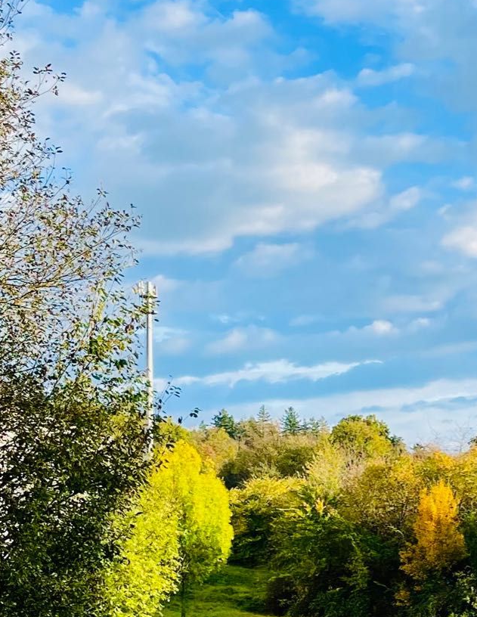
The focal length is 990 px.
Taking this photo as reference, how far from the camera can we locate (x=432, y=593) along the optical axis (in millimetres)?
22441

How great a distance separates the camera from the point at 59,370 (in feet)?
29.6

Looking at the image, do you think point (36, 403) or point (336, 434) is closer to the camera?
point (36, 403)

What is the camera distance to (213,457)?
40875 millimetres

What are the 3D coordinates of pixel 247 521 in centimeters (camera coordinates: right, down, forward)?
(32, 705, 3235)

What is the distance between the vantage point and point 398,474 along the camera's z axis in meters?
25.2

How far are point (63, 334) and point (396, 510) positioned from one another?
56.5 ft

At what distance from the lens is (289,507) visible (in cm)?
2669

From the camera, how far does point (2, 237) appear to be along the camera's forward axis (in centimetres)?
935

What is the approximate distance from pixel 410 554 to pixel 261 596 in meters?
6.56

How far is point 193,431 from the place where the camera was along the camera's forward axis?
45.6 m

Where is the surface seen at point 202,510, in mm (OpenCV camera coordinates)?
(-886, 5077, 24717)

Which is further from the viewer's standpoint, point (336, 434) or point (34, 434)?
point (336, 434)

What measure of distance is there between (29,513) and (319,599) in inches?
724

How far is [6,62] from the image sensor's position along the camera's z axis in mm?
9645

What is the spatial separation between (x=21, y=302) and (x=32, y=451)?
4.73ft

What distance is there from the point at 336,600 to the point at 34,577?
1809 centimetres

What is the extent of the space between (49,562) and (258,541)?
2494cm

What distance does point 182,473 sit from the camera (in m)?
23.8

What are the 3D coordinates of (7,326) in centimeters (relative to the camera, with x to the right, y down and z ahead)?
(-204, 17, 910)
